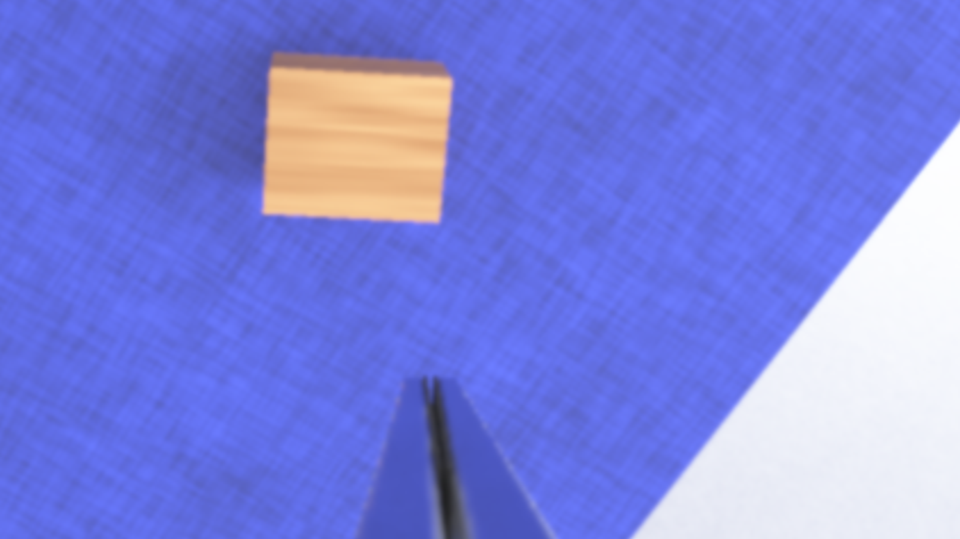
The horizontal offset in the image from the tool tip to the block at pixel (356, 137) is 0.9 centimeters left.
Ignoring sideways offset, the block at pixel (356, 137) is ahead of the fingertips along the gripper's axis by 21.7 centimeters.
